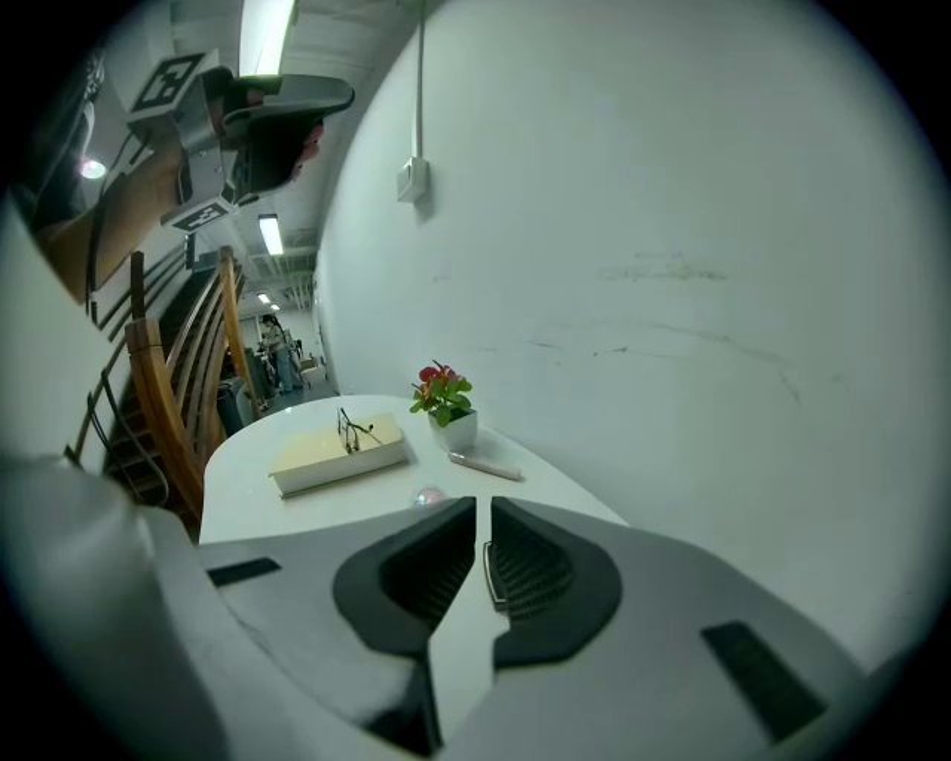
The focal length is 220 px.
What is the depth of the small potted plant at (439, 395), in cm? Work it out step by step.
Actual size ≈ 15.2 cm
Edge pixels: (419, 372), (475, 437)
Size in the image = √((475 - 419)² + (437 - 372)²) = 86 px
Depth = focal length · actual size / size in the image = 220 · 15.2 / 86 = 38.9 cm
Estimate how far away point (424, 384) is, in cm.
37.3
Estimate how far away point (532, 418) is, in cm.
36.4
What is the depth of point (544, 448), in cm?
35.7
